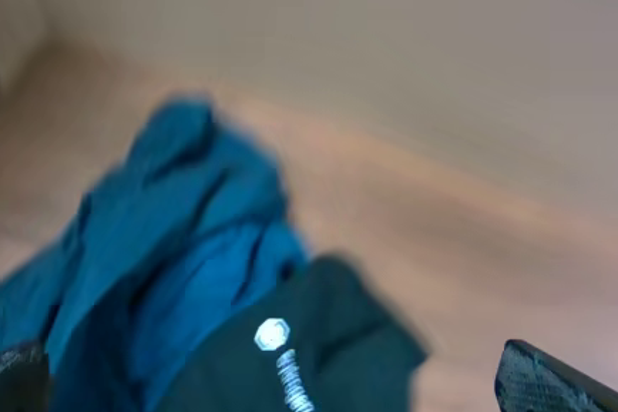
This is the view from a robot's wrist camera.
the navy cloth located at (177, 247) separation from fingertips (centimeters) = 33
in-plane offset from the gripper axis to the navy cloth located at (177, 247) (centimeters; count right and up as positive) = -9, -15
